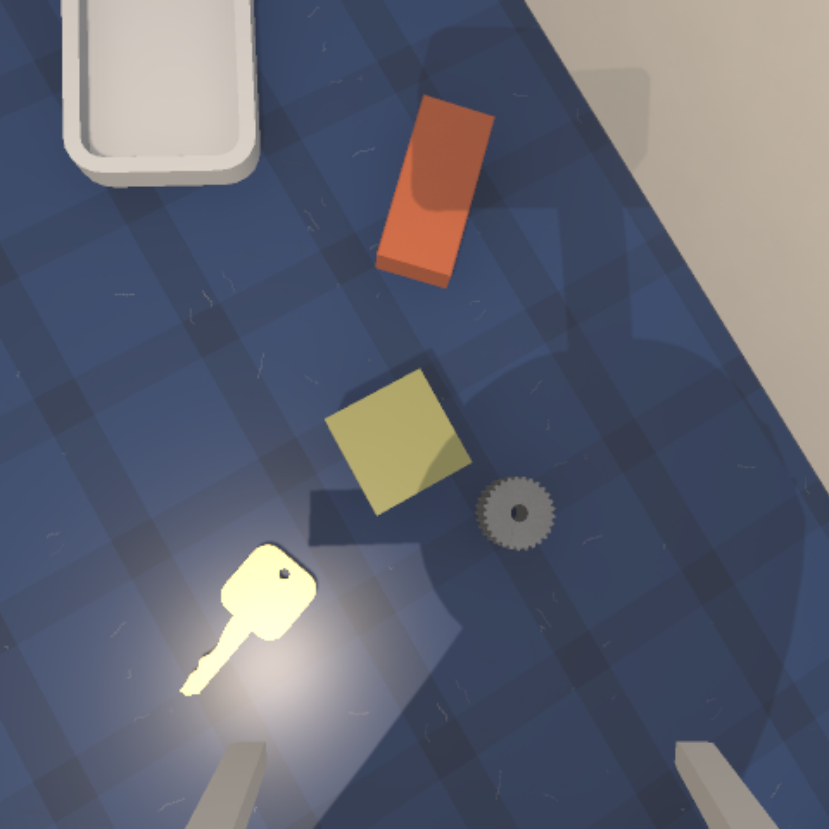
The gear located at 527,513 is positioned to the gripper's right.
The lateral and vertical move bringing the gripper in line with the tray located at 161,90 is 109 millimetres to the left and 166 millimetres up.
The TCP, moving up or down in the tool frame to center on the block located at 398,441, needs to go 40 millimetres up.
The lateral and vertical move bringing the gripper in line with the block located at 434,192 is 4 millimetres to the left and 126 millimetres up.
Depth aside, aligning with the surface at 648,484 needs a move of 80 millimetres to the right and 15 millimetres up.
Relative to the fingertips, the closer of the surface at 118,69 and the key located at 256,607 is the key located at 256,607.
The camera depth at the gear located at 527,513 is 239 millimetres.
In the gripper's frame, the gear located at 527,513 sits relative to its pointing line, up or down, at 11 millimetres up.
